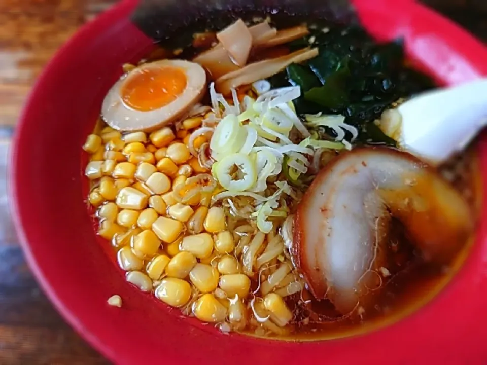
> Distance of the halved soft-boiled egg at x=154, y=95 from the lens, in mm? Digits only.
329
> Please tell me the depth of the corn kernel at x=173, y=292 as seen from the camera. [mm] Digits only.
289
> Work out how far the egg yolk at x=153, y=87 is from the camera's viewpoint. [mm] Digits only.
330
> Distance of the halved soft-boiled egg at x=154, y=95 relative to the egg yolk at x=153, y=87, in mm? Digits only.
4
